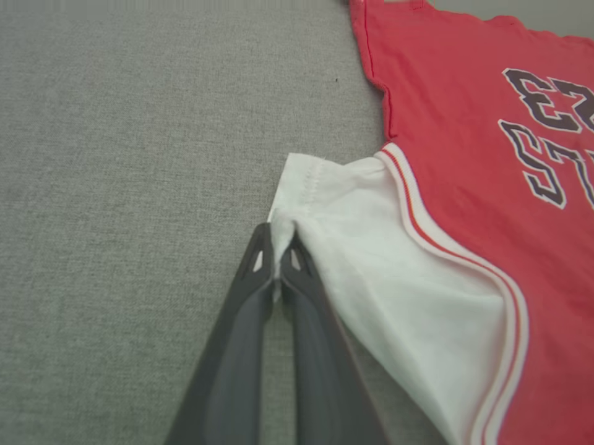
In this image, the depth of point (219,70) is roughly 20.8 cm.
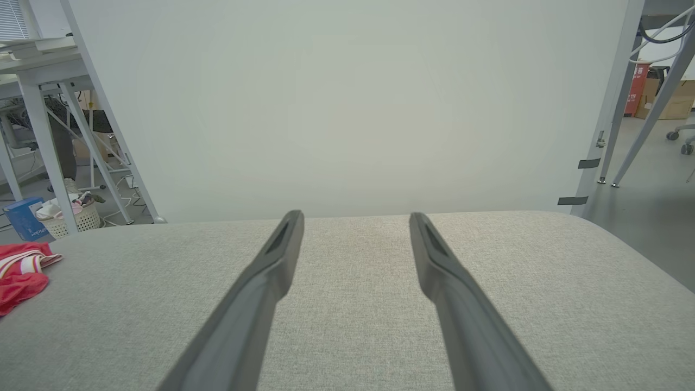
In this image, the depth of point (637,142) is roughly 113.5 cm.
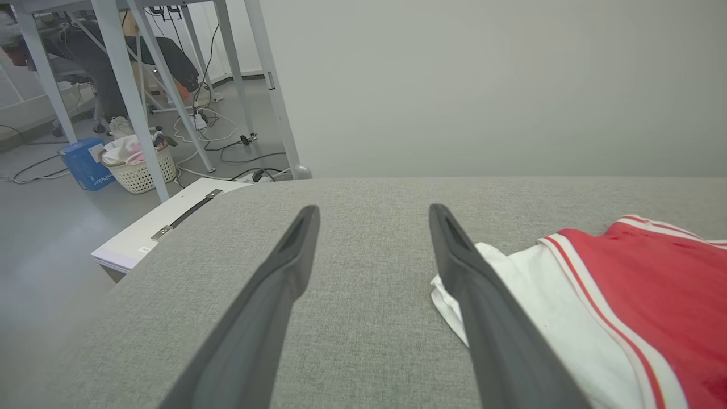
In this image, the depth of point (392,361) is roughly 16.6 cm.
